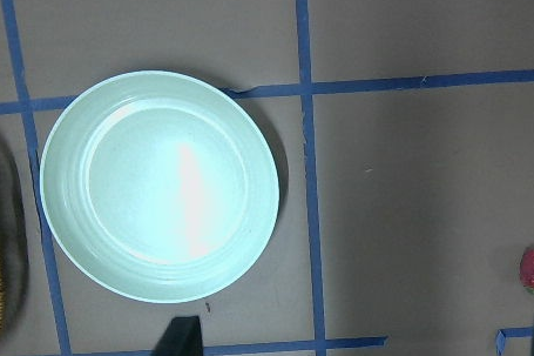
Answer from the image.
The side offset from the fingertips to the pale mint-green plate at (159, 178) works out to 16.3 cm to the left.
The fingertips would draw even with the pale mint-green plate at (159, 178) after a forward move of 31.6 cm.
